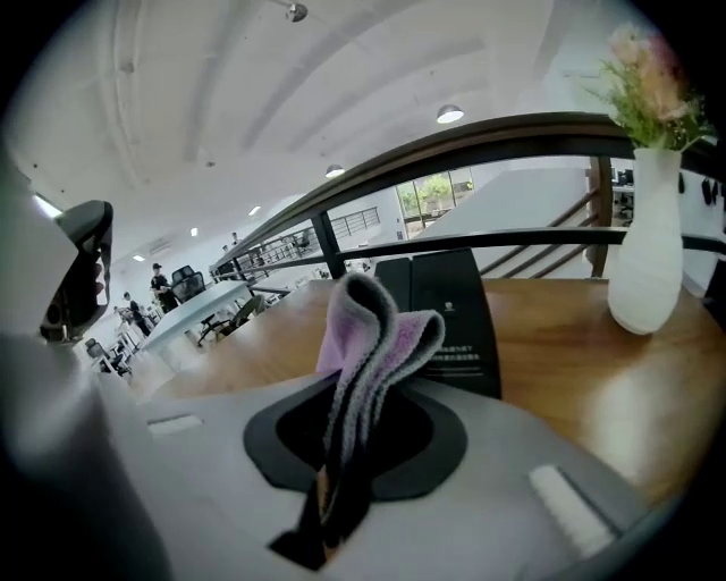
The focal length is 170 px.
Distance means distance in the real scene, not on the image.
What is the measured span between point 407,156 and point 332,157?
639.1cm

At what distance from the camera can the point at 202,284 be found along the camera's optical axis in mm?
2606

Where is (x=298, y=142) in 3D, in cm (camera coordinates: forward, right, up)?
(404.9, -182.9, 430.2)

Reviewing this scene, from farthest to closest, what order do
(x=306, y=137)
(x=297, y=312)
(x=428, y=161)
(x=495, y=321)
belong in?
(x=306, y=137)
(x=297, y=312)
(x=428, y=161)
(x=495, y=321)

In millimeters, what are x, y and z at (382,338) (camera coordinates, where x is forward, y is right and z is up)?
(84, 11, -25)

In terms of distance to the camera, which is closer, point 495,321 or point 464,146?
point 495,321

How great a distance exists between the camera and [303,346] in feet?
0.982

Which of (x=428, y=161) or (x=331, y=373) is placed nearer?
(x=331, y=373)

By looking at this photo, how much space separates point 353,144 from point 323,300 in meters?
6.287

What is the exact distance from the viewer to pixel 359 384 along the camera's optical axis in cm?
7.7

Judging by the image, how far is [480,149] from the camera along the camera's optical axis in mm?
254

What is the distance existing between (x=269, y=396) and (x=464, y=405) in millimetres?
89

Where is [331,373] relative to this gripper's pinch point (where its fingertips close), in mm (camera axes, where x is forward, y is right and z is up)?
(-17, -9, 5)

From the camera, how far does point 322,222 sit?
23.52 inches

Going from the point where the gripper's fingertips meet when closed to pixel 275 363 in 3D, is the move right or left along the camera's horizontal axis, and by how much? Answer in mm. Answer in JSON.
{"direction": "left", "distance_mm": 145}

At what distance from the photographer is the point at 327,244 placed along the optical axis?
24.87 inches

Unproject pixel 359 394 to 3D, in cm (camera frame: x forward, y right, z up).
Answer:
(7.5, -0.1, -5.1)

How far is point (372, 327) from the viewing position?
8.5 cm

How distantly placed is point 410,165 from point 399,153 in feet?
0.119

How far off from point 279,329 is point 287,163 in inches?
250.83

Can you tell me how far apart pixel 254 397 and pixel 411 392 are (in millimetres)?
74

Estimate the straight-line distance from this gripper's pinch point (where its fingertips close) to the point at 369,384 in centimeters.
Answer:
3.2

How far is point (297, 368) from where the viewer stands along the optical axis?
0.253m

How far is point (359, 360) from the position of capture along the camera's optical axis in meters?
0.080

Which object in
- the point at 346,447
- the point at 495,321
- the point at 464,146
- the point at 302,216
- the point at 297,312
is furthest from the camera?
the point at 302,216

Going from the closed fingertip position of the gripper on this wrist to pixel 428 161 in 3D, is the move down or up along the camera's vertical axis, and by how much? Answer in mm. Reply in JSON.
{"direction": "up", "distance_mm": 338}

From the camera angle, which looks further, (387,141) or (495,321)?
(387,141)
